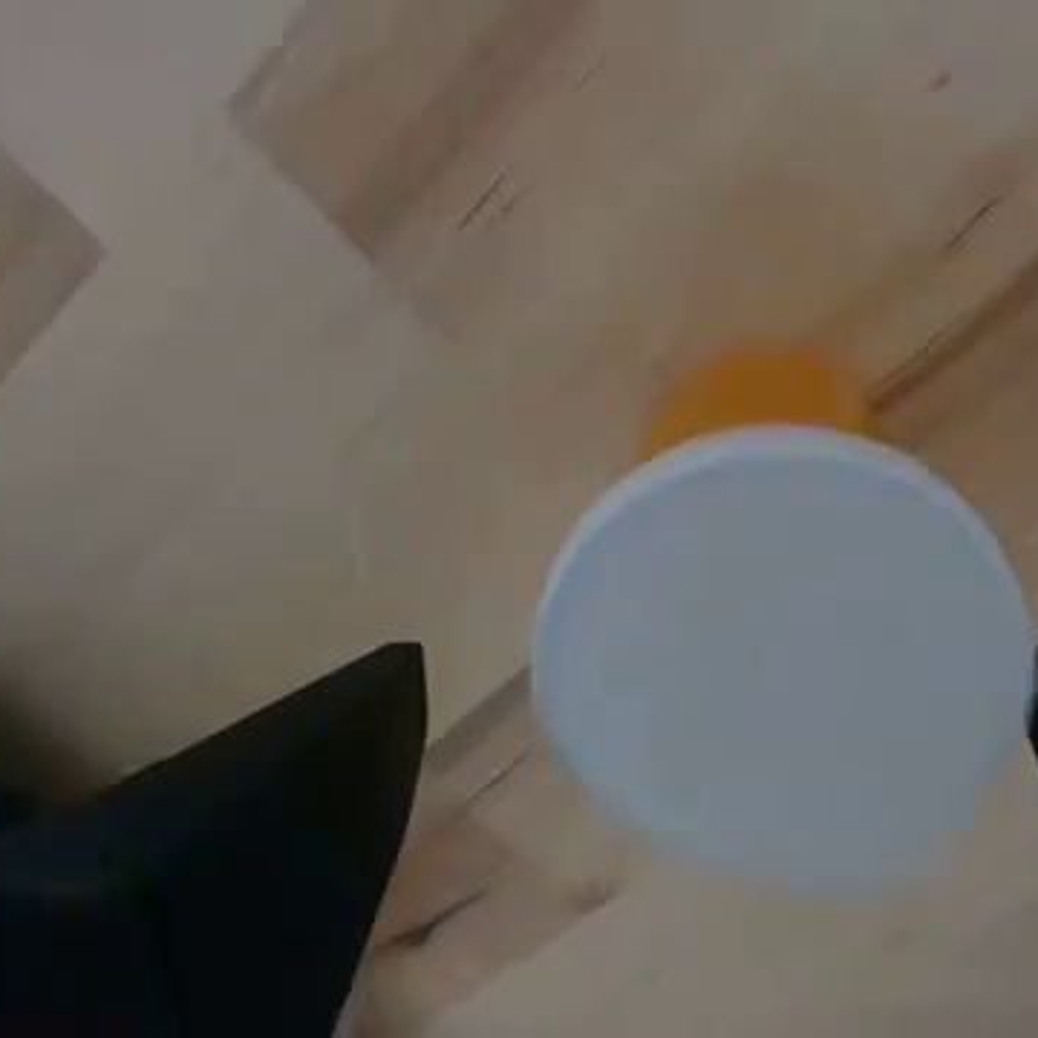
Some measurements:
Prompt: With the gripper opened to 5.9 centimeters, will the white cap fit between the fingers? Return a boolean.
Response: true

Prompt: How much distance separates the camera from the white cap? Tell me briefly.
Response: Approximately 8.3 centimeters.

